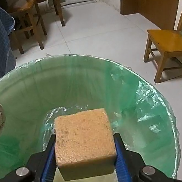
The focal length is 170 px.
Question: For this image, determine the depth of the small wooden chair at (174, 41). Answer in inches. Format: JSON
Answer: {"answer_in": 36.2}

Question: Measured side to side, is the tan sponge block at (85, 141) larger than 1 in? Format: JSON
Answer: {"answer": true}

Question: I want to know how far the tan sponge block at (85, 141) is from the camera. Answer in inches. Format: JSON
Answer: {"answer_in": 4.0}

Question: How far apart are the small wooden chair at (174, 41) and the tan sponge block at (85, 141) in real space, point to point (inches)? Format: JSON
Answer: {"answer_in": 42.0}

